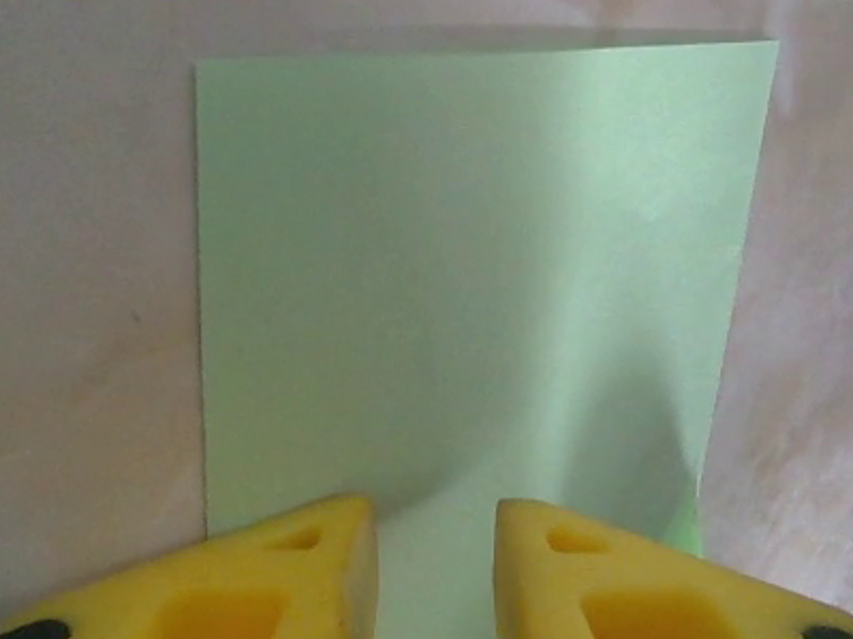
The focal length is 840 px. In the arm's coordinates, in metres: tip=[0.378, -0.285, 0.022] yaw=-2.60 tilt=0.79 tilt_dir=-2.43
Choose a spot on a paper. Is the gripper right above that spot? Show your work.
Paper: pixel (484, 268)
Spot straight below the gripper: (397, 513)
Offset right in the picture ≈ 0.013 m
Offset up in the picture ≈ 0.027 m
Picture right, in the arm's axes = (cos(yaw), sin(yaw)) = (cos(-2.60), sin(-2.60)) = (-0.857, -0.516)
Picture up, in the arm's axes = (-sin(yaw), cos(yaw)) = (0.516, -0.857)
Move = offset right × picture right + offset up × picture up = 0.013 × (-0.857, -0.516) + 0.027 × (0.516, -0.857) = (0.003, -0.030) m
Goal = tip + move = (0.378, -0.285) + (0.003, -0.030) = (0.381, -0.315) m
Distance to move = √(0.003² + (-0.030)²) = 0.030 m
Lined up (within 0.02 m)? 0.030 ≥ 0.02, so no
